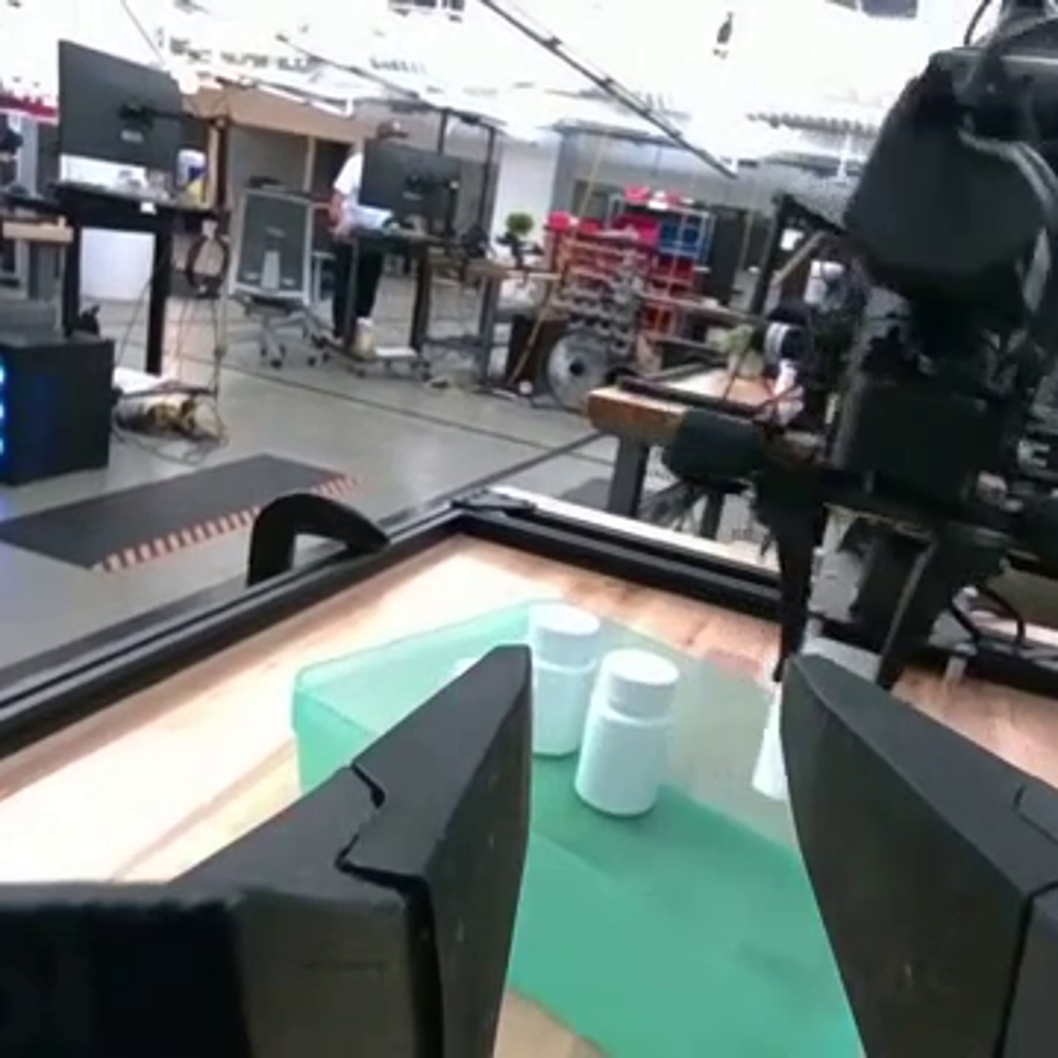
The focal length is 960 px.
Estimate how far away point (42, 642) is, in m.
2.255
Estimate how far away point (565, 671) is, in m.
0.490
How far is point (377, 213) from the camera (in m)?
5.202
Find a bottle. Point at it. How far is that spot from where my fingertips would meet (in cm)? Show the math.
Where the fingertips would meet: pixel (671, 703), depth: about 11.0 cm
Bottle: pixel (630, 706), depth: about 45.0 cm
Ahead = object depth - fingertip depth = 45.0 - 11.0 = 34.0 cm
Right of the fingertips: about 1.2 cm
Down from the fingertips: about 6.1 cm
Distance = sqrt(ahead^2 + right^2 + down^2) = sqrt(34.0^2 + 1.2^2 + 6.1^2) = 34.6 cm
